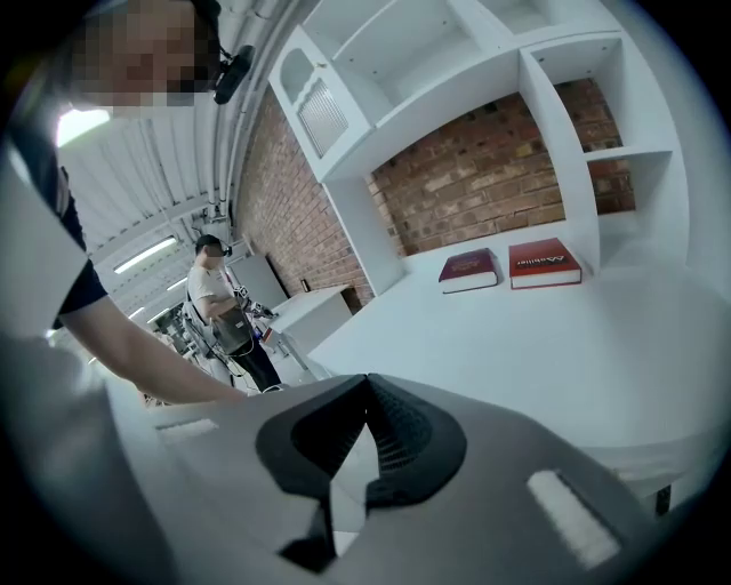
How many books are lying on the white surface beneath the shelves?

Two books

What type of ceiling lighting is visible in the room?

Long fluorescent-style tube lights

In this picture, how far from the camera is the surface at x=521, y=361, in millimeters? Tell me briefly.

The camera is separated from the surface at x=521, y=361 by 206 mm.

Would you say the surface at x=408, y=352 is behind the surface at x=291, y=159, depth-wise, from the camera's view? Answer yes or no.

no

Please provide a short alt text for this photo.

A fisheye view past a black-tipped gripper shows a white shelving unit against brick, with two people at the left.

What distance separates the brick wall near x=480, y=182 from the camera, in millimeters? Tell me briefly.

Along the camera's viewing axis, the brick wall near x=480, y=182 is 494 mm out.

